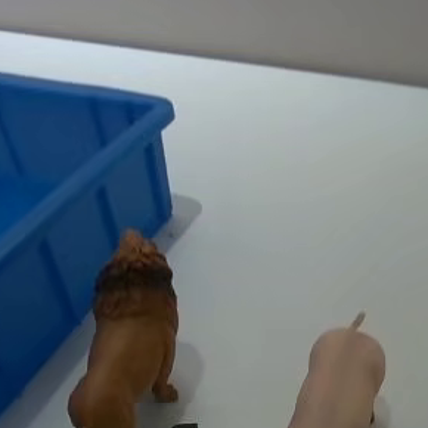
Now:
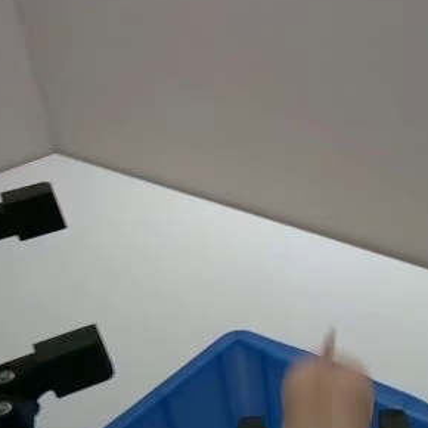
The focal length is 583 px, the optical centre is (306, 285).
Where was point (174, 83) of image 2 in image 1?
out of view
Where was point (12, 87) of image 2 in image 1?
out of view
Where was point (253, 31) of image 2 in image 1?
out of view
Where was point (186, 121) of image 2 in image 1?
out of view
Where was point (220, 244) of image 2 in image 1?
out of view
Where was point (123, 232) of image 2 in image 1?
out of view
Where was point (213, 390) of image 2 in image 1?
out of view
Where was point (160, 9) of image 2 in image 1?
out of view
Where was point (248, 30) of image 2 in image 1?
out of view
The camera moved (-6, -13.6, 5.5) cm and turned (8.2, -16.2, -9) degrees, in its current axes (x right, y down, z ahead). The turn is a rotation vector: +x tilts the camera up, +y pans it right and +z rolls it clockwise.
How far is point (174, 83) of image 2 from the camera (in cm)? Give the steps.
Same point in image 1: out of view, so can't triangulate
Estimated depth ≈ 64.4 cm
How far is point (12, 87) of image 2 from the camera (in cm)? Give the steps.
Same point in image 1: out of view, so can't triangulate
Estimated depth ≈ 77.7 cm
